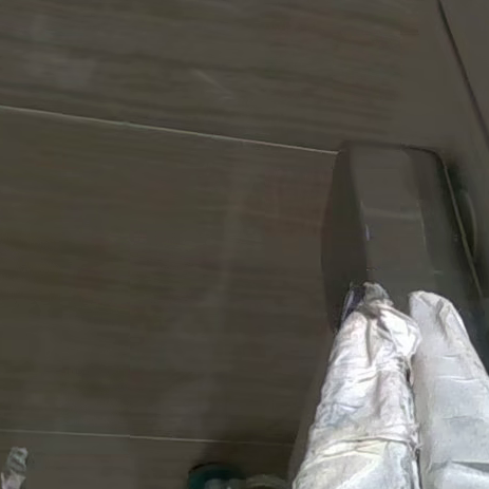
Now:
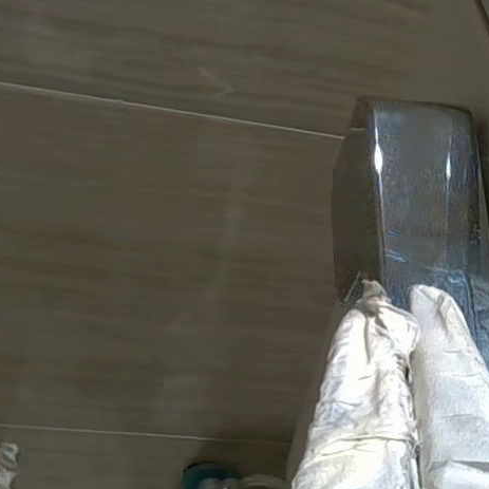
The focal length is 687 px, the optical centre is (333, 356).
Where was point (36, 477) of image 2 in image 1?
[45, 480]
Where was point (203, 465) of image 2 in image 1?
[207, 466]
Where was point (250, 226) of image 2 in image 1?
[250, 238]
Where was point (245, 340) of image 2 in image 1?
[247, 346]
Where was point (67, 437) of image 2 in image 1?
[75, 441]
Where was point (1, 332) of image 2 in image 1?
[11, 341]
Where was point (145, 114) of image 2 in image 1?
[147, 134]
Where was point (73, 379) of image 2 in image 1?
[80, 385]
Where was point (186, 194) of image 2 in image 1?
[187, 209]
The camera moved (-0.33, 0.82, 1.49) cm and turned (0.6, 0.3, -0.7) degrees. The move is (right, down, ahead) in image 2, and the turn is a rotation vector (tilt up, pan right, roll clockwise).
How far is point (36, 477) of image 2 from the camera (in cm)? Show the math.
Same point in image 1: (45, 480)
Lens distortion: small
With the camera's turn undone = (45, 480) rotated by (-0.6, -0.3, 0.7) degrees = (39, 484)
Parallax in y = 484 − 477 = 7 px, too small to triangulate
Depth ≈ 62.5 cm
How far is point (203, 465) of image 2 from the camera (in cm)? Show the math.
Same point in image 1: (207, 466)
Lens distortion: small
With the camera's turn undone = (207, 466) rotated by (-0.6, -0.3, 0.7) degrees = (202, 472)
Parallax in y = 472 − 465 = 7 px, too small to triangulate
Depth ≈ 64.1 cm
